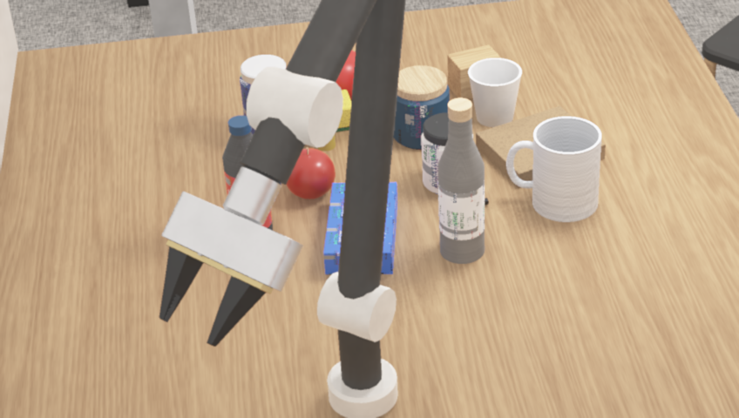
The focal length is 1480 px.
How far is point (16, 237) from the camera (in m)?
2.07
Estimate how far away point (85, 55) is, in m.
2.47
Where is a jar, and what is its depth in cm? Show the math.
Position in the image: (418, 102)
Edges: (418, 149), (426, 66)
Size in the image = √((426 - 418)² + (149 - 66)²) = 83 px
Real size ≈ 12.3 cm
Distance = focal length × real size / size in the image = 1480 × 12.3 / 83 = 219.3 cm
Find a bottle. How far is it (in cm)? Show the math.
Position in the image: (461, 189)
Edges: (438, 181), (484, 181)
Size in the image = 484 - 438 = 46 px
Real size ≈ 5.8 cm
Distance = focal length × real size / size in the image = 1480 × 5.8 / 46 = 186.6 cm
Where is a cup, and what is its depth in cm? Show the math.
Position in the image: (494, 90)
Edges: (492, 58), (504, 123)
Size in the image = √((504 - 492)² + (123 - 58)²) = 66 px
Real size ≈ 10.0 cm
Distance = focal length × real size / size in the image = 1480 × 10.0 / 66 = 224.2 cm
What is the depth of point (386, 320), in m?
1.69
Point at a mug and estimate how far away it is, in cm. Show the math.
Position in the image: (562, 173)
Edges: (550, 219), (555, 117)
Size in the image = √((555 - 550)² + (219 - 117)²) = 102 px
Real size ≈ 14.0 cm
Distance = focal length × real size / size in the image = 1480 × 14.0 / 102 = 203.1 cm
